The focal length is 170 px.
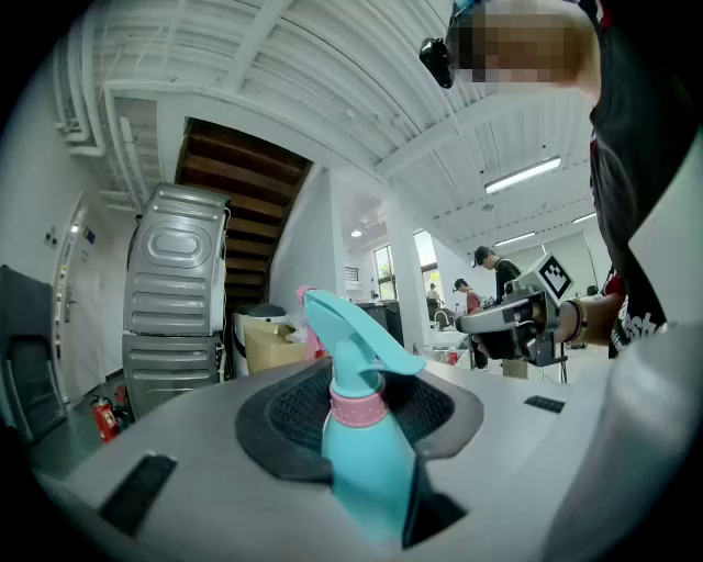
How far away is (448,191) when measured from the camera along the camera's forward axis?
233.0 cm

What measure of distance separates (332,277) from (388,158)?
160.1 cm

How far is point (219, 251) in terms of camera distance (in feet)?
2.721

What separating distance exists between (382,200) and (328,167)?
0.893m

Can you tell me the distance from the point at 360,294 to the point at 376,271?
75.6 centimetres

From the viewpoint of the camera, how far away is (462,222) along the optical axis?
10.884 ft

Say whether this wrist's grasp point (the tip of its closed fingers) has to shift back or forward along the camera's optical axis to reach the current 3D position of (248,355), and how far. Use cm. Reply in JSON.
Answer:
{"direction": "forward", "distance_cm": 72.1}

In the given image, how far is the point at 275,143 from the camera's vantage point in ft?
3.729

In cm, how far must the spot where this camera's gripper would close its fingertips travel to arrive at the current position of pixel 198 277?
102.0

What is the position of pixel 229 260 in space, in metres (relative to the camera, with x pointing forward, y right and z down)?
(1.883, -1.634, -0.240)

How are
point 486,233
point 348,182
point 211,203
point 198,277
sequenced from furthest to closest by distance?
point 486,233
point 348,182
point 211,203
point 198,277

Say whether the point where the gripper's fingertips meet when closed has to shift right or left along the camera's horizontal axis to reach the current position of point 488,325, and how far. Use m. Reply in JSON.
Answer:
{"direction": "right", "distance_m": 0.177}

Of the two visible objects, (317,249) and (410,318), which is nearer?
(317,249)

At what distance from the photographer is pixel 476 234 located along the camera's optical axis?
397.7 centimetres

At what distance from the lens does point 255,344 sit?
0.720 m

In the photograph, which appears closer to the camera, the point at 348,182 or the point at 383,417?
the point at 383,417

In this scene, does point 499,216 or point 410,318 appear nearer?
point 410,318

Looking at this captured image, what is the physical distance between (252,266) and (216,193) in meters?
1.444

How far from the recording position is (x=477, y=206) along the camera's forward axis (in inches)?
100.76

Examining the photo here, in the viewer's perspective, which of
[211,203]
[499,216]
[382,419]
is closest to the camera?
[382,419]

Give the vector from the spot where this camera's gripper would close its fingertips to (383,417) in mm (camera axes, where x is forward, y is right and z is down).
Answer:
(-32, 10, 26)

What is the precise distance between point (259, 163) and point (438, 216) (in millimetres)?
3275

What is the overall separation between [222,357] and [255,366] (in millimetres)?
229

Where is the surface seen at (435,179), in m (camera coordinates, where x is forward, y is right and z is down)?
(2.076, 1.210, -1.465)

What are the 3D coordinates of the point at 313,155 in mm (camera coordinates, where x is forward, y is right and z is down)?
(1347, -377, -1184)

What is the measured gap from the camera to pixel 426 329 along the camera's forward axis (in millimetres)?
1669

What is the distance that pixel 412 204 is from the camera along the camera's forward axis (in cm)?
250.9
